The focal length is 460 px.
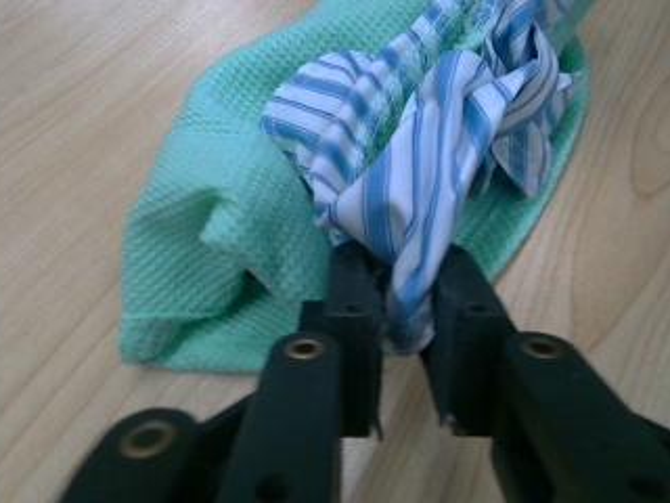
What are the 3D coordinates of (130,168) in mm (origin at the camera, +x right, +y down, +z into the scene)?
(-76, -31, 171)

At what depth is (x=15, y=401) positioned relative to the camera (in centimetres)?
13.9

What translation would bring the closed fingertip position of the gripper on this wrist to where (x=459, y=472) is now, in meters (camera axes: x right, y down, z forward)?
(0.019, 0.049, 0.001)

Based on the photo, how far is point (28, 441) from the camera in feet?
0.437

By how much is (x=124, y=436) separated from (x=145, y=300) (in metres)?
0.074

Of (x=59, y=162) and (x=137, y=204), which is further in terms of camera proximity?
(x=59, y=162)

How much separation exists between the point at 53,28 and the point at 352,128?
190 mm

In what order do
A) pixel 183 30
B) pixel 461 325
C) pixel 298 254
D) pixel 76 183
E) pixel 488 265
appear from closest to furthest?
pixel 461 325
pixel 298 254
pixel 488 265
pixel 76 183
pixel 183 30

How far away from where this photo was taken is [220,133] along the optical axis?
0.123 metres

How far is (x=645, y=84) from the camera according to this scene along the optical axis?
15.6 centimetres

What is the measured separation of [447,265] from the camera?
87 millimetres

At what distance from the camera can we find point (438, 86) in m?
0.087

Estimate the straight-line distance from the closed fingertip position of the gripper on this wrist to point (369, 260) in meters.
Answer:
0.023

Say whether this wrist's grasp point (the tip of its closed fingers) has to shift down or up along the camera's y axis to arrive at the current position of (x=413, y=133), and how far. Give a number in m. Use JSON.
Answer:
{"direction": "up", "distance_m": 0.030}

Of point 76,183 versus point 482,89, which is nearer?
point 482,89

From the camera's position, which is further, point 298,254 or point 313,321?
point 298,254

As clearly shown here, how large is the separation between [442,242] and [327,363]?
32mm

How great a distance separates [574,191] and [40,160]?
0.194 meters

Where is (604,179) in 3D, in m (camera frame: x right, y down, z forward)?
(0.086, -0.023, 0.143)

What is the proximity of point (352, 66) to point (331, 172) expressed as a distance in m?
0.037

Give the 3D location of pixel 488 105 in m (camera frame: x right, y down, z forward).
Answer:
(0.030, -0.029, 0.088)

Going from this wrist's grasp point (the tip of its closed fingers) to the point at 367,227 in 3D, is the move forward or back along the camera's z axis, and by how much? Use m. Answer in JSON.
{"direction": "back", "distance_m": 0.025}

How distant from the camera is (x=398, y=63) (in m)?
0.103

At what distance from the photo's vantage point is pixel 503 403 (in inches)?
2.72

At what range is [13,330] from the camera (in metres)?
0.149

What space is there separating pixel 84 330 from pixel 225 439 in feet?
0.339

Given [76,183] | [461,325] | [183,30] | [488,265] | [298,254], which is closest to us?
[461,325]
